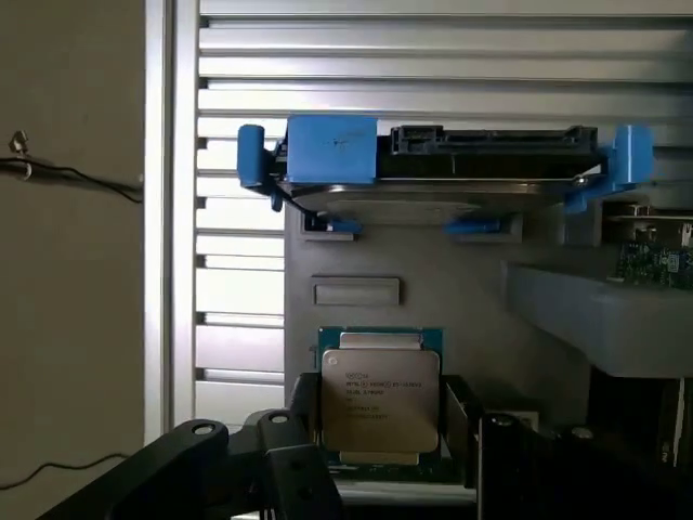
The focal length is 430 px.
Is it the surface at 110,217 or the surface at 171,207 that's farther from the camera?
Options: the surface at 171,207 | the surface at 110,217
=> the surface at 110,217
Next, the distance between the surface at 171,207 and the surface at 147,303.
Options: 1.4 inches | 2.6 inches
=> 2.6 inches
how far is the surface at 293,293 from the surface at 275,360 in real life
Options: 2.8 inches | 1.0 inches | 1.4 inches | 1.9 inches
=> 1.9 inches
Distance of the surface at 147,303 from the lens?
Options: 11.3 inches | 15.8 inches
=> 11.3 inches
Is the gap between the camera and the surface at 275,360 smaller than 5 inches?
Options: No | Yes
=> No
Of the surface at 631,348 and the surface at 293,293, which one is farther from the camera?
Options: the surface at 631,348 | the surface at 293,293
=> the surface at 293,293
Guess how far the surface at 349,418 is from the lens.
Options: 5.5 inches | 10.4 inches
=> 5.5 inches
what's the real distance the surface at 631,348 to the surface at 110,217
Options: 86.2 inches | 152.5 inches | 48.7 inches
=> 48.7 inches
